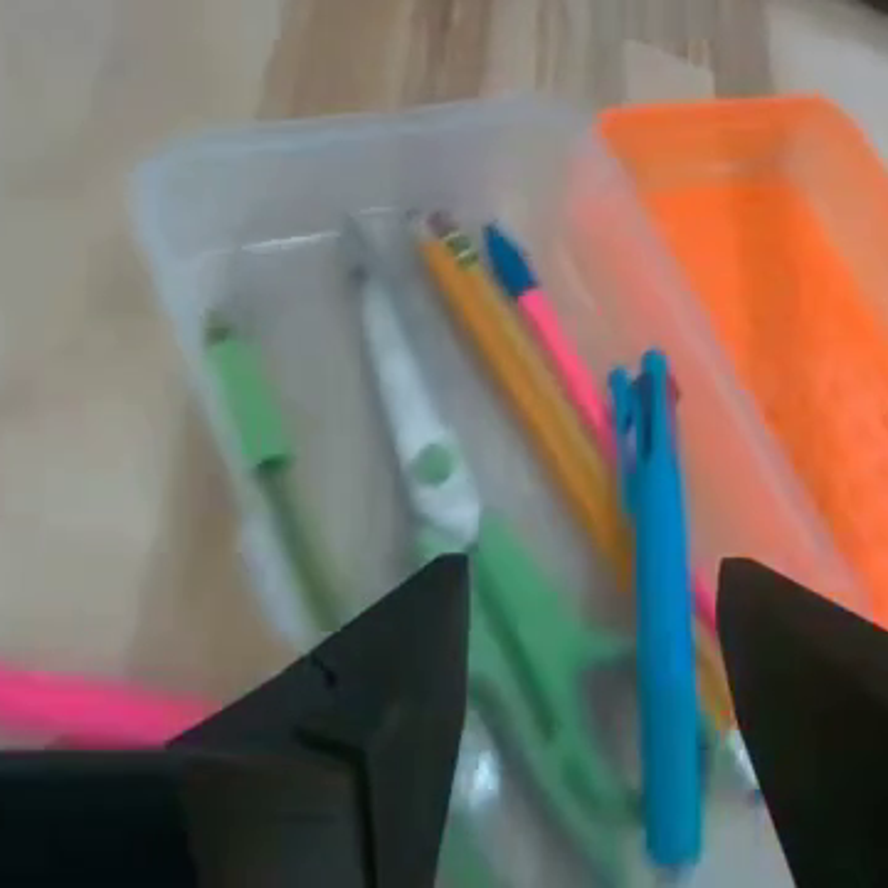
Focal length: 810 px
To drag a selection box from the center of the green pen at (255, 405) to the center of the blue pen at (654, 593) in top-origin pixel coordinates, would the y displacement be positive or negative?
=> positive
To correct an aim that landed on the green pen at (255, 405) when the blue pen at (654, 593) was the target, which way in the image should it move, left or right?
=> right
If x runs from the photo's left edge rightward, is the blue pen at (654, 593)'s x minus the green pen at (255, 405)'s x negative?
=> no
